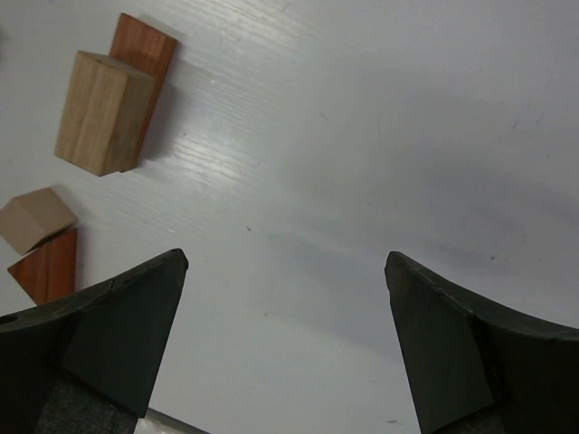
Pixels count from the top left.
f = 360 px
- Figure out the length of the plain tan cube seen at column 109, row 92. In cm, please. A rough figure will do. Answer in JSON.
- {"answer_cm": 6}
